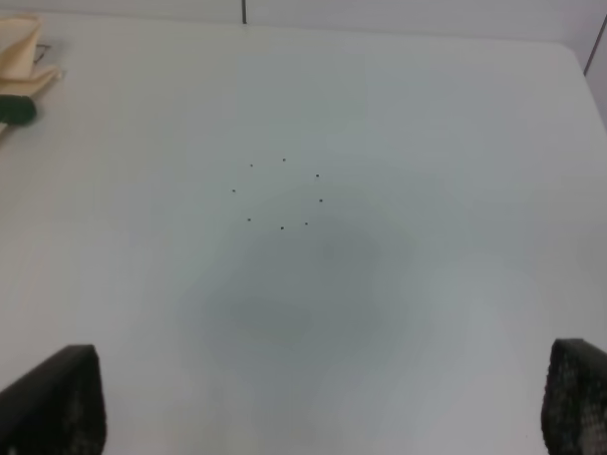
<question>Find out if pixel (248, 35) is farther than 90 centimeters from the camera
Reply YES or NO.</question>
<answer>NO</answer>
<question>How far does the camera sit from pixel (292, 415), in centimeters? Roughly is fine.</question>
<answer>About 39 centimeters from the camera.</answer>
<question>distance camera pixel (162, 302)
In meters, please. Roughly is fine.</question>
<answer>Roughly 0.45 meters from the viewpoint.</answer>
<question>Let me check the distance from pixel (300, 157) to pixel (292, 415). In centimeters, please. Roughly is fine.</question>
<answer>Roughly 25 centimeters.</answer>
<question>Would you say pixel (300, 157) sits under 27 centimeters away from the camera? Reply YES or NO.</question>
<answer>NO</answer>
